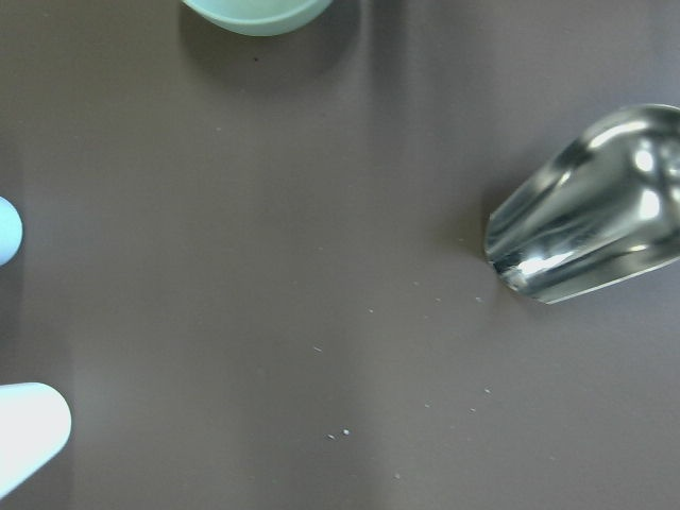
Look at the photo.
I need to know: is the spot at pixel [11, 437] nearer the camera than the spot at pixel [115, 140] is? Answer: Yep.
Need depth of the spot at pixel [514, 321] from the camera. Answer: That's 13.4 inches.
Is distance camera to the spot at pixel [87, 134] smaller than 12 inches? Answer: Nope.
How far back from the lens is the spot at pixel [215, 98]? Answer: It's 14.3 inches away.
